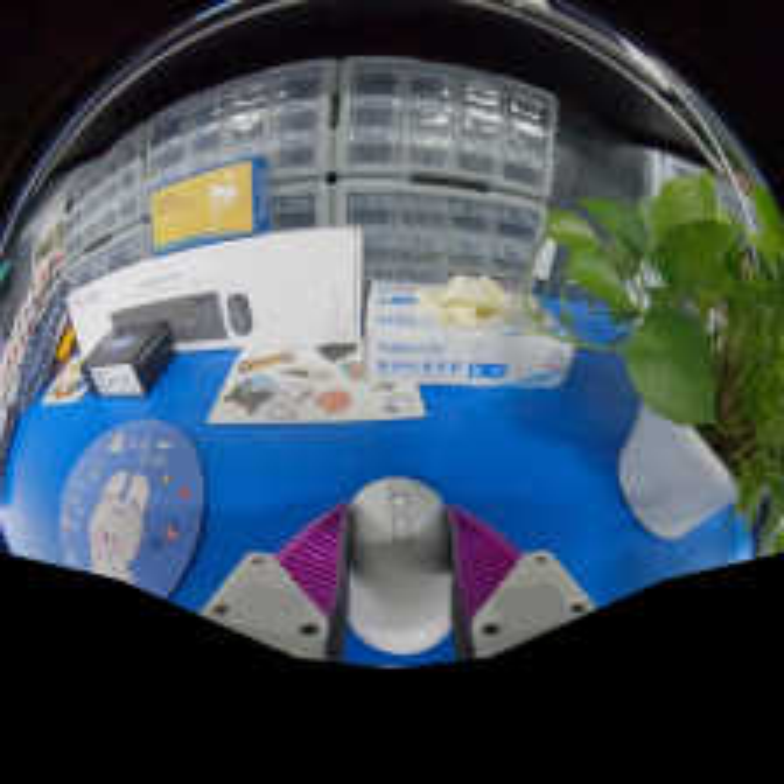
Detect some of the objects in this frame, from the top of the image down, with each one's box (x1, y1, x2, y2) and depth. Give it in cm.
yellow and blue box: [150, 158, 270, 256], 23.6 cm
clear plastic drawer cabinet: [332, 178, 546, 290], 34.4 cm
clear plastic drawer cabinet: [270, 182, 329, 231], 30.3 cm
white keyboard box: [66, 228, 364, 357], 31.0 cm
sticker sheet: [206, 343, 427, 424], 30.4 cm

